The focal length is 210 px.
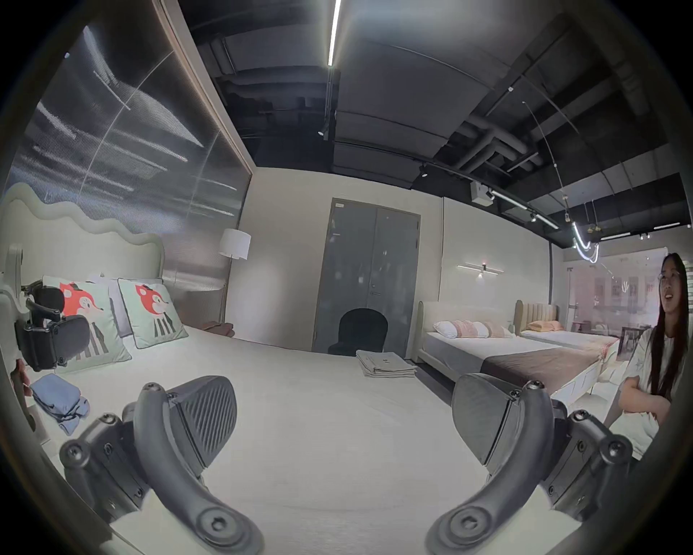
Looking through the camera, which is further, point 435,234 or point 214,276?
point 435,234

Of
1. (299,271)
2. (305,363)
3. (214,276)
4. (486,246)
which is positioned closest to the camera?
(305,363)

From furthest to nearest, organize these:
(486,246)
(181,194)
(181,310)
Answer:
(486,246) → (181,310) → (181,194)

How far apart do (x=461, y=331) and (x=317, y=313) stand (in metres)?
2.03

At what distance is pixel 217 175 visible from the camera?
193.7cm

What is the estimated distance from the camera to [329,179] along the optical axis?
9.847 ft

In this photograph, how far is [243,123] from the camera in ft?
9.15

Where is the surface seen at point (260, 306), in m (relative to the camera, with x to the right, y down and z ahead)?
(-1.228, 0.399, 2.759)

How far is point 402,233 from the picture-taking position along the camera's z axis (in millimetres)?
3072

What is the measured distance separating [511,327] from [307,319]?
3765 millimetres

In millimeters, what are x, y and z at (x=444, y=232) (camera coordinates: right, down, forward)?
(1639, -779, 3137)

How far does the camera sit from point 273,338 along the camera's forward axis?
2.75 metres

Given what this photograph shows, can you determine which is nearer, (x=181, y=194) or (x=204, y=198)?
(x=181, y=194)

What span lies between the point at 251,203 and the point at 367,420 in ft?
10.49

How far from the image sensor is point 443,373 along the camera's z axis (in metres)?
2.05

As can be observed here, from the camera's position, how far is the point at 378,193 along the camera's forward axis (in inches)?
120.82

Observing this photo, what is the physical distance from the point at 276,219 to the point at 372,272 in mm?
1638

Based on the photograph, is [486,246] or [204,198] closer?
[204,198]

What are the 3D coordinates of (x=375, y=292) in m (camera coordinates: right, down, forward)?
(0.424, 0.207, 2.982)

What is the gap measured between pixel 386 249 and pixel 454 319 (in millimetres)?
1504

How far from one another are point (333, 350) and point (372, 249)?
5.686 feet

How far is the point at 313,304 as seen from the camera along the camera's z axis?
9.388 ft

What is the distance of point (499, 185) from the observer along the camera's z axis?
325.9 centimetres
